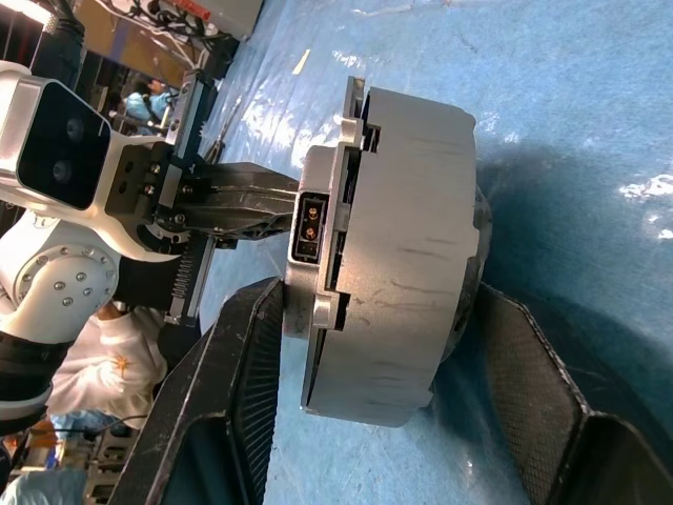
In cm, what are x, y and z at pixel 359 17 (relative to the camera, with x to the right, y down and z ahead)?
(2.0, -16.3, 28.3)

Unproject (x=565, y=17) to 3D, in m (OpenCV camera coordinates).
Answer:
(0.070, -0.071, 0.122)

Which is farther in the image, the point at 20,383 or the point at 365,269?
the point at 20,383

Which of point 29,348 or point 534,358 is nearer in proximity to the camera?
point 534,358

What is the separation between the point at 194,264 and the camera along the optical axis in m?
0.20

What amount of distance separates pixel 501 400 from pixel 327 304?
42 millimetres

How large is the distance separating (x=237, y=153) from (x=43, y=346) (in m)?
0.31

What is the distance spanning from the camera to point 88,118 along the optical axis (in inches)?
6.51

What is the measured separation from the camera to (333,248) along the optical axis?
0.289 feet

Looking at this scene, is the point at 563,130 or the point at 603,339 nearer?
the point at 603,339

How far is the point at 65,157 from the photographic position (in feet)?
0.52

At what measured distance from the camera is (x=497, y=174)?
128 millimetres

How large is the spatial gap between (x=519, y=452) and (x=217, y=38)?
83.4 centimetres

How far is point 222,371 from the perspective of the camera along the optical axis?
65 mm

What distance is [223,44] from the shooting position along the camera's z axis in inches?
29.78

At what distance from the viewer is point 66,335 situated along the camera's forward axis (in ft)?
0.88

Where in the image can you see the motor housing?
(399, 253)
